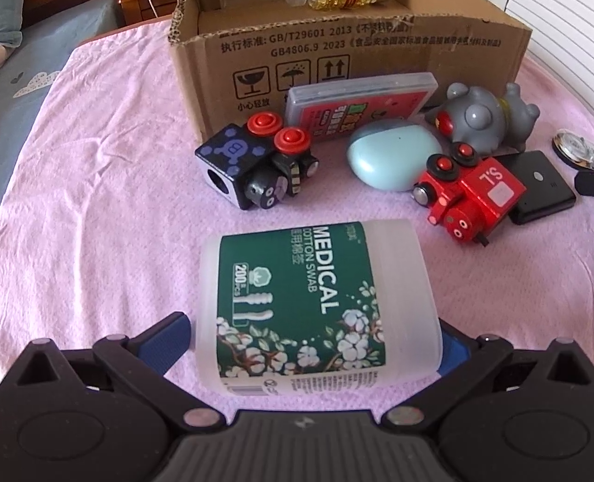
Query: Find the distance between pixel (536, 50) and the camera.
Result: 45.3 centimetres or so.
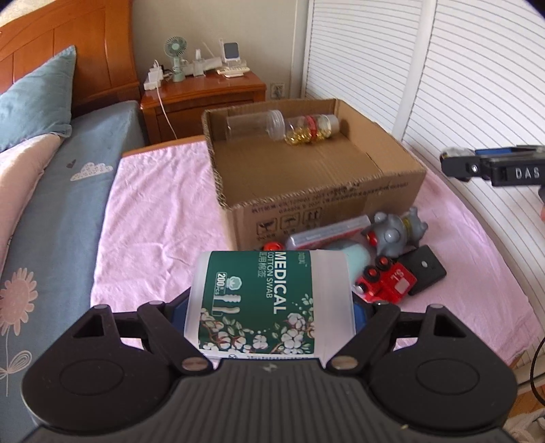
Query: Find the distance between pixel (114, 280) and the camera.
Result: 24.9 centimetres or so.
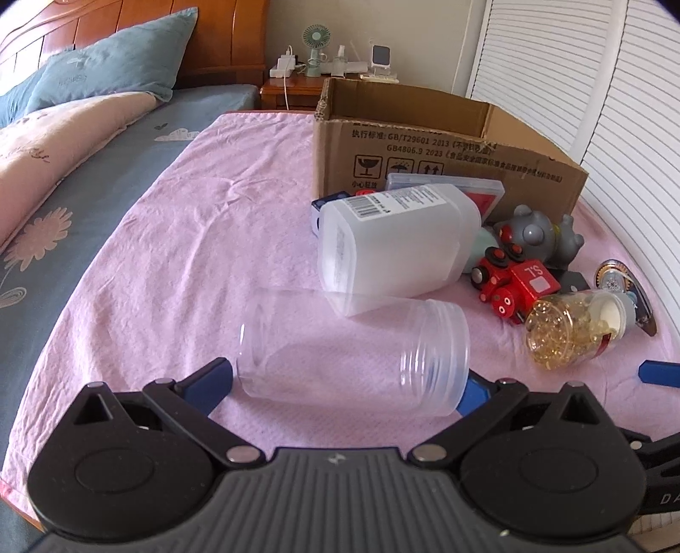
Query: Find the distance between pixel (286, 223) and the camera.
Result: 24.0 centimetres or so.
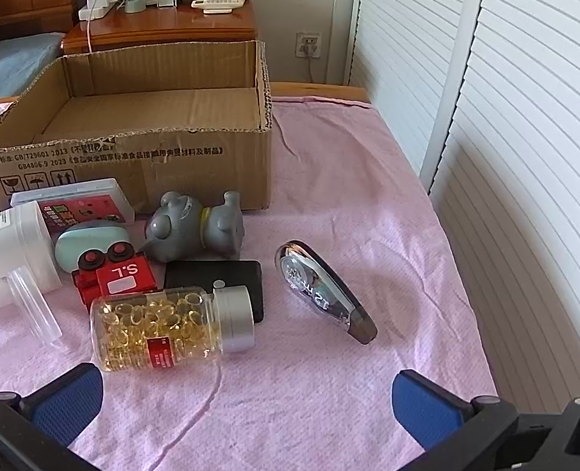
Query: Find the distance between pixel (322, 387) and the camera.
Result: 26.0 centimetres or so.
